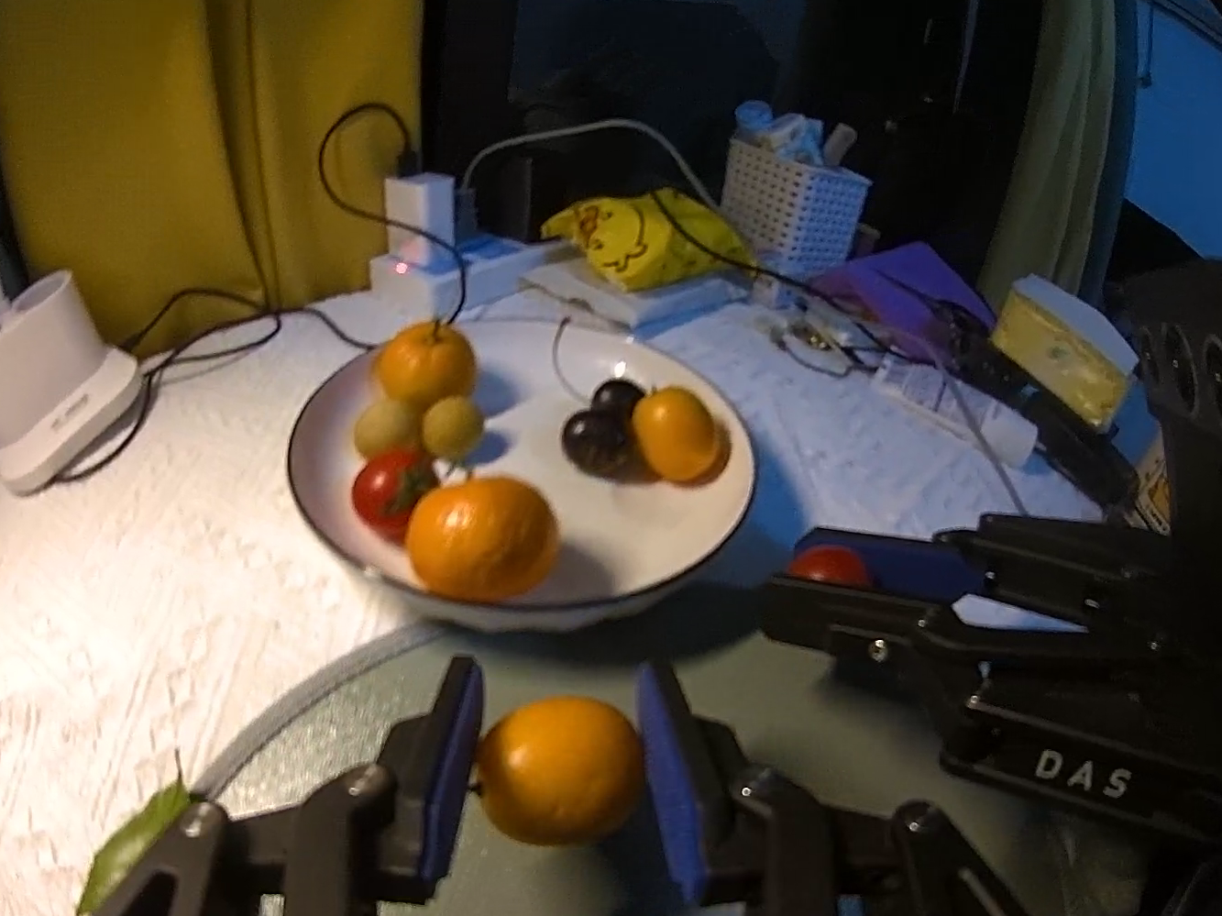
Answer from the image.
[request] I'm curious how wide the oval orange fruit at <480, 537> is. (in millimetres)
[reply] 41 millimetres
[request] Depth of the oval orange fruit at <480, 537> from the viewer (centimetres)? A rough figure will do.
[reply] 15 centimetres
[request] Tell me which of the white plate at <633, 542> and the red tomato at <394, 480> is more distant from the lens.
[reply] the white plate
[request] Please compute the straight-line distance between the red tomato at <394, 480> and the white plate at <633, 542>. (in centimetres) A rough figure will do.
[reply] 9 centimetres
